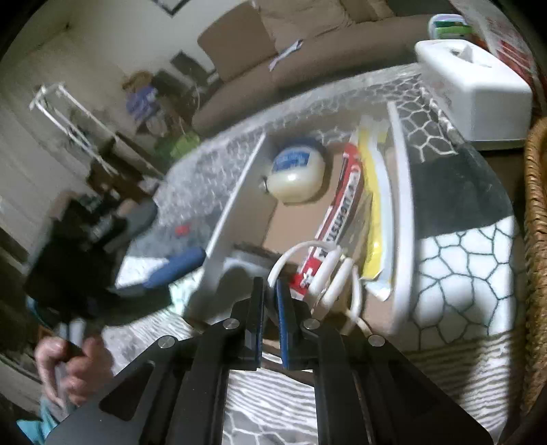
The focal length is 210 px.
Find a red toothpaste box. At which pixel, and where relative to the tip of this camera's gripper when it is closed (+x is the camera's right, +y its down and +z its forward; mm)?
(338, 219), offset (65, -44, 62)

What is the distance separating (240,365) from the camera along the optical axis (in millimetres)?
66

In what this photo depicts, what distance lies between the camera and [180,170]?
0.652m

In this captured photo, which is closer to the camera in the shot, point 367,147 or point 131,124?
point 367,147

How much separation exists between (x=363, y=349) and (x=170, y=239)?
1.452ft

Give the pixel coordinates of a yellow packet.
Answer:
(375, 205)

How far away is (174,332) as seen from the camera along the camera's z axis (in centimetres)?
26.9

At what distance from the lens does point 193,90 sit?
1147 millimetres

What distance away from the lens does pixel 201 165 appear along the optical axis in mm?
538

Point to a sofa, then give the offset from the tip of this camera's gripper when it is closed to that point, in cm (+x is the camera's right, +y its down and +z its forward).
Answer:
[291,68], offset (9.8, -74.2, 61.5)

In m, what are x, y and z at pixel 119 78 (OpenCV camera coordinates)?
(-1.545, -1.535, 1.347)

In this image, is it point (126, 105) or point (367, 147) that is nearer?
point (367, 147)

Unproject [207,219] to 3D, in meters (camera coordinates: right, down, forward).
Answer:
(-0.112, -0.014, 0.373)

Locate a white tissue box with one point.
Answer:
(471, 86)

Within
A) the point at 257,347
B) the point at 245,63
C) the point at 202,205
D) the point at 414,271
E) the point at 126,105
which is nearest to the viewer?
the point at 257,347

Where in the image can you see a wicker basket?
[537, 240]

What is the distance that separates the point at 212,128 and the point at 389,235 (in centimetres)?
120.4

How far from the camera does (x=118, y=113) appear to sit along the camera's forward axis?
1435 millimetres

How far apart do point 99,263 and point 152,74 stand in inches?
89.39

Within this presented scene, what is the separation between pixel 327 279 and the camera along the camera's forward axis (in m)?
0.153

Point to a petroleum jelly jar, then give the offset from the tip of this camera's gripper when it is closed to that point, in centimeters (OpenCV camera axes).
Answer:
[296, 171], offset (2.9, -9.8, 9.7)

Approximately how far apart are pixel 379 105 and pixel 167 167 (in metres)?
1.691

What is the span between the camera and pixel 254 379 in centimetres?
17.0
